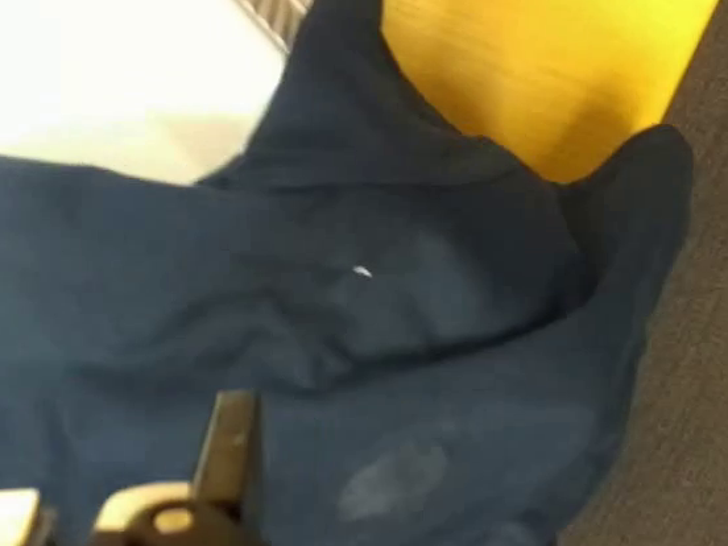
distance camera to pixel (7, 517):
11 cm
range to pixel (181, 38):
27 cm
deeper of pixel (37, 313) and pixel (462, 85):
pixel (462, 85)
depth of pixel (267, 202):
28 cm
pixel (107, 443) distance from viewpoint:
29 cm
pixel (467, 388) distance to camera:
28 cm
